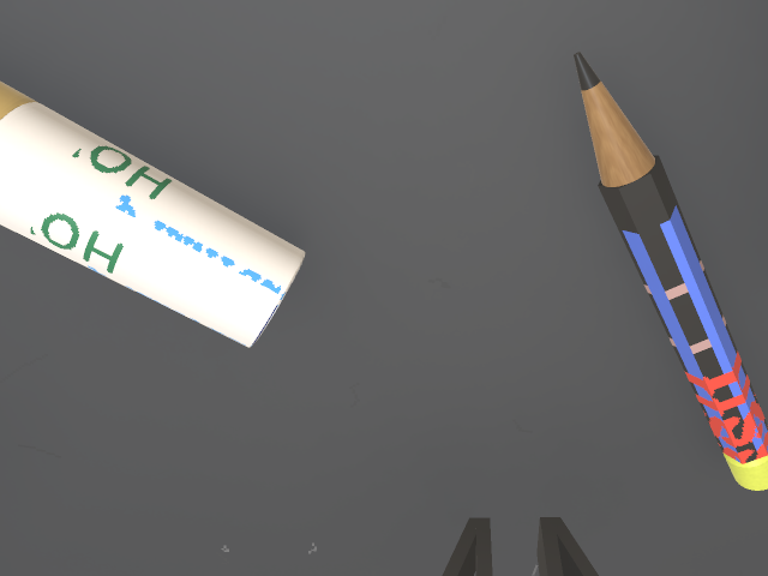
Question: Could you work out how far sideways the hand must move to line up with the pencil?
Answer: 2.6 centimetres to the right

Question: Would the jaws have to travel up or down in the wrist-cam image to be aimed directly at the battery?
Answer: up

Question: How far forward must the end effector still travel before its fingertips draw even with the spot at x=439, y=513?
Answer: 1.5 centimetres

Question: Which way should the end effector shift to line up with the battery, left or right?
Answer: left

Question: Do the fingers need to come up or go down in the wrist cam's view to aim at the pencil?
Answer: up

